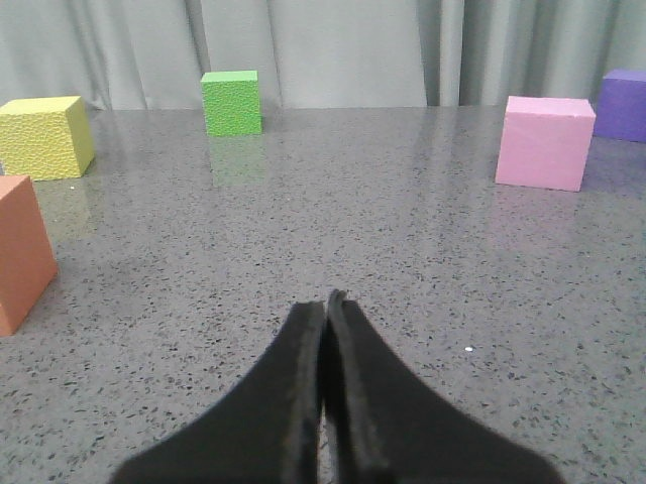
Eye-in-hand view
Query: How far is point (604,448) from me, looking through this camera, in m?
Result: It's roughly 0.178m from the lens.
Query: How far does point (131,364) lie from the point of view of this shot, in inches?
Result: Looks like 8.8in.
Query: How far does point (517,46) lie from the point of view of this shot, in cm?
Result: Point (517,46) sits about 66.2cm away.
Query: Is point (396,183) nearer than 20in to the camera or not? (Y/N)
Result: Y
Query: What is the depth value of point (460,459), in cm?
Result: Around 6.0cm.
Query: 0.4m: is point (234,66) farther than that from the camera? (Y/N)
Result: Y
